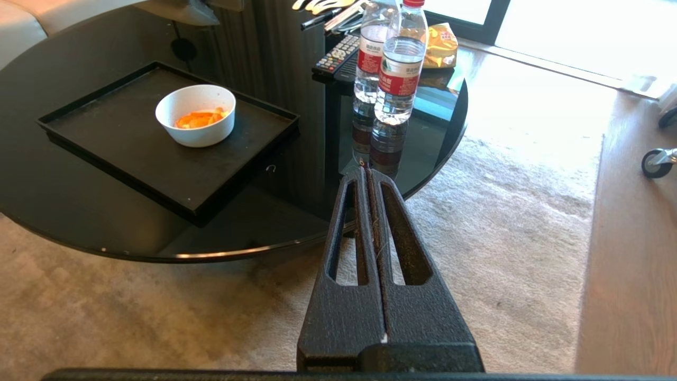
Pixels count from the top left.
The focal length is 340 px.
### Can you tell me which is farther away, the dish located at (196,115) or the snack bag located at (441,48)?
snack bag

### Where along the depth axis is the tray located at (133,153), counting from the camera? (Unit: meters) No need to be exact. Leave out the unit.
0.52

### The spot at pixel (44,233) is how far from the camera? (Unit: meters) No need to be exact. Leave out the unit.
0.42

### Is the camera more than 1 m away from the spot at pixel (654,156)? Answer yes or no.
Yes

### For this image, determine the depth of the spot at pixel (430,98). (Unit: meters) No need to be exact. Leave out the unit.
0.65

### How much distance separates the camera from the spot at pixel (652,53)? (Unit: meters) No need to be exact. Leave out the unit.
1.45

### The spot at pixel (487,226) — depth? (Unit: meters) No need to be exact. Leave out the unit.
1.00

